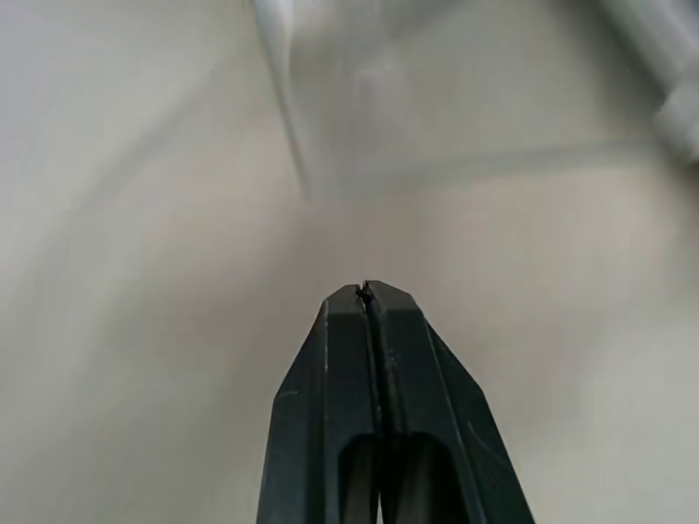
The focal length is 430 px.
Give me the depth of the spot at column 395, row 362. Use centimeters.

6.5 cm

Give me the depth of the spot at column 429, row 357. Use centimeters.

6.6 cm

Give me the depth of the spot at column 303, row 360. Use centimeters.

6.9 cm

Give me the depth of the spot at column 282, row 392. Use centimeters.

6.4 cm

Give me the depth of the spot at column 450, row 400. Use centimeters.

6.1 cm

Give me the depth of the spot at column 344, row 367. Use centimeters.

6.5 cm

